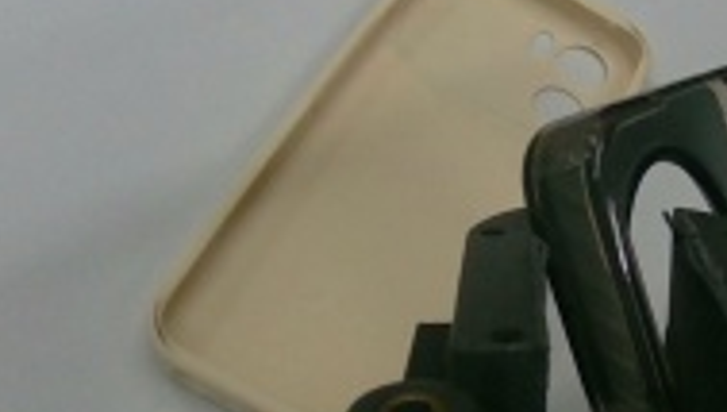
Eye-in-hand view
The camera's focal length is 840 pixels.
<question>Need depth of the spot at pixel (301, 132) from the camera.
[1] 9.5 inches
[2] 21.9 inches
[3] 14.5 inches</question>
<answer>[1]</answer>
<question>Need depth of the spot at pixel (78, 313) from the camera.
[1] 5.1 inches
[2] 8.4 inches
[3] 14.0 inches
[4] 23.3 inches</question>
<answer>[2]</answer>
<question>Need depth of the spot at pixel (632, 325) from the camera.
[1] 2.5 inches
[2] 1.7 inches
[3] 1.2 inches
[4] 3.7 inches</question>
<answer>[4]</answer>
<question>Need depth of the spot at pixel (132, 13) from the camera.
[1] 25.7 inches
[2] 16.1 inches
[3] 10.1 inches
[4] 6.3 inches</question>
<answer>[3]</answer>
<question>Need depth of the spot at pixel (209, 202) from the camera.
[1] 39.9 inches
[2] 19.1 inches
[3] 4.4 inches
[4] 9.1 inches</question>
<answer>[4]</answer>
